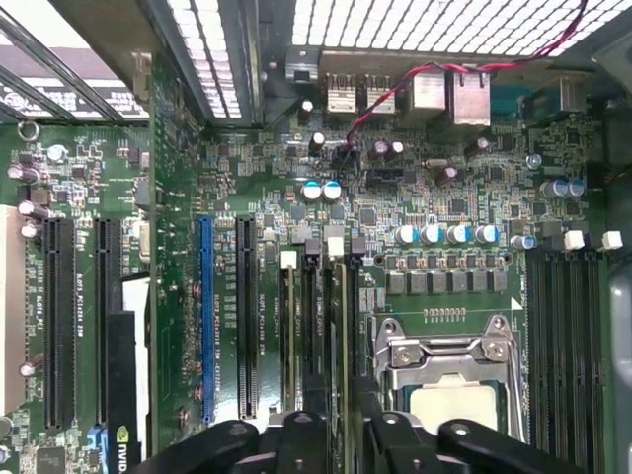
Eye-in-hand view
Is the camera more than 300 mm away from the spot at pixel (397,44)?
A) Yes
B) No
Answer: B
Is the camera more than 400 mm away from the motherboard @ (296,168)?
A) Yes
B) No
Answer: B
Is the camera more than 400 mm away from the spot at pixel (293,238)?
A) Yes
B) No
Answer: B
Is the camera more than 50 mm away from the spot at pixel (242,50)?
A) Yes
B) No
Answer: A
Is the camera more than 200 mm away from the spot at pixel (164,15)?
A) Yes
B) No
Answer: B
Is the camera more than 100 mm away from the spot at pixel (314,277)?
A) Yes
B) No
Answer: A
